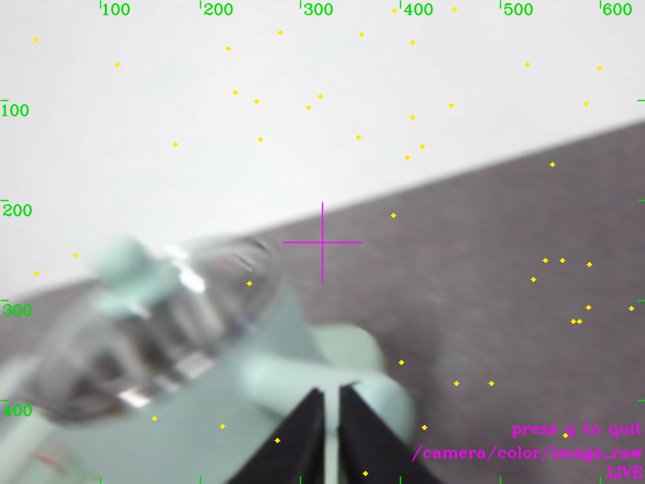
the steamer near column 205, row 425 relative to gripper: Left: 0.060 m, down: 0.100 m and forward: 0.129 m.
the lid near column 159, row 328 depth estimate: 0.320 m.
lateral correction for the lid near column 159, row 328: Left.
